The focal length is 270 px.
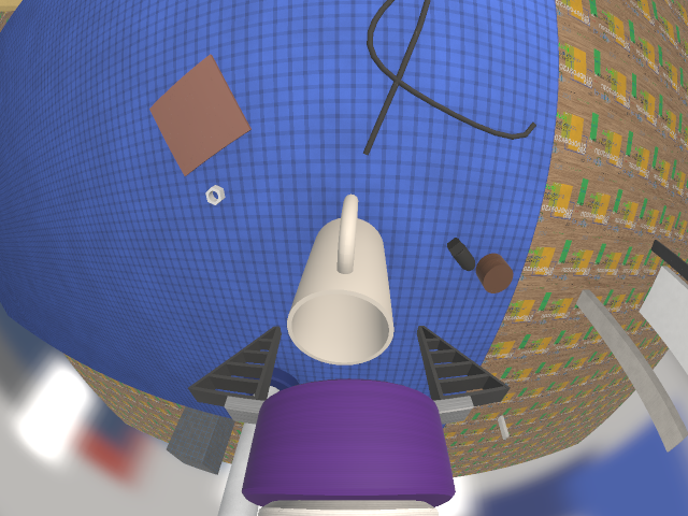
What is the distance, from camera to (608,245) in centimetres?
103.4

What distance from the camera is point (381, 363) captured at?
1.118 ft

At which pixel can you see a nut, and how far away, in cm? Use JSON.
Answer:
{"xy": [212, 197], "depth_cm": 23.6}

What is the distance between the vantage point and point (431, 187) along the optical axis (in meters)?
0.222

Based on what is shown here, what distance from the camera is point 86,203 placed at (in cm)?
24.8

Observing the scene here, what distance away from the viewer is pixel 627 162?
0.792 metres

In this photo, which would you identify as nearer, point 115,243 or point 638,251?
point 115,243

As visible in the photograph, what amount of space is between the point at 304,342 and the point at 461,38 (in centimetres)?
26.9

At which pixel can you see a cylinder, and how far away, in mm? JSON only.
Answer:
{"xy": [493, 273], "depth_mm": 234}

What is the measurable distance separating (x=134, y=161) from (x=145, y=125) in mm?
45

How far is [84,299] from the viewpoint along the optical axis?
34.8 centimetres

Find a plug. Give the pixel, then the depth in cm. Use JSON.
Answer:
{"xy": [461, 254], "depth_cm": 23.4}

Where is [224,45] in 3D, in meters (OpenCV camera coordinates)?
(-0.104, -0.184, 0.166)

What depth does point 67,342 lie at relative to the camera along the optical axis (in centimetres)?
47.0

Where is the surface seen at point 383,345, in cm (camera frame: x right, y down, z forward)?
(2.6, 5.7, 16.9)

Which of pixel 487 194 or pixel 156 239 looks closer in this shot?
pixel 487 194

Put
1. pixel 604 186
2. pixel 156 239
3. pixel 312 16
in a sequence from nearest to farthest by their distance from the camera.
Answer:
pixel 312 16, pixel 156 239, pixel 604 186

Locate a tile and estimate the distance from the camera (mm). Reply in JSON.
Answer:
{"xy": [199, 115], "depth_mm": 196}

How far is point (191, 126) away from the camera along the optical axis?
20.1 centimetres

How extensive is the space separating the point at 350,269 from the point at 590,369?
114.36 inches

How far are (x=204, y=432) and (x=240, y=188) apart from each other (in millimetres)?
1986

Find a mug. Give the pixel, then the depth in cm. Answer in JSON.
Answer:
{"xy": [343, 316], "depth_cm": 22.1}
